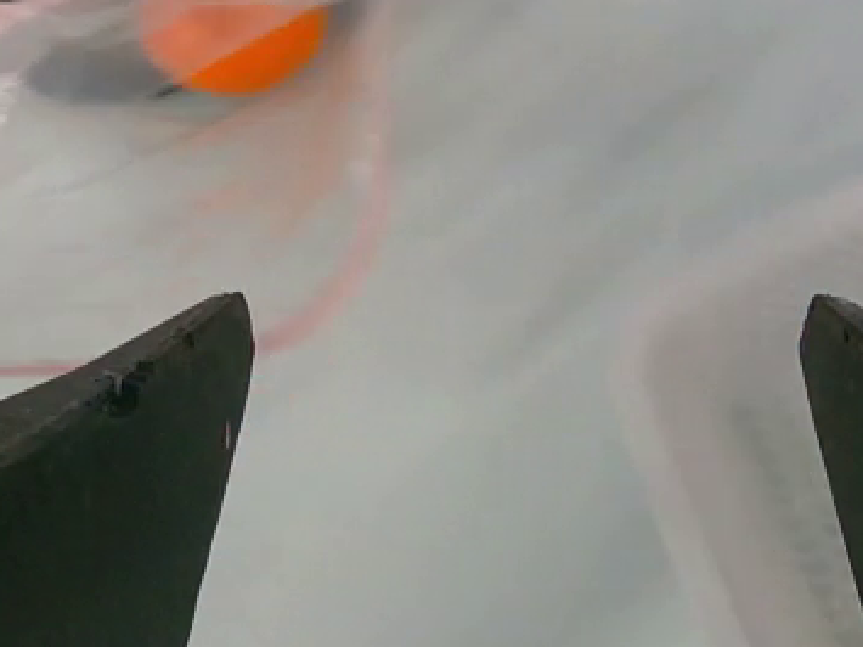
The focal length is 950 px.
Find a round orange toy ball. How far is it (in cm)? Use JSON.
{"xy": [217, 40], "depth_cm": 43.9}
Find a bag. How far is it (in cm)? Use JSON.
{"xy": [137, 139], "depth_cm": 49.1}
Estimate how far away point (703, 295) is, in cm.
35.7
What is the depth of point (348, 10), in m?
0.498
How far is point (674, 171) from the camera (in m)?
0.453
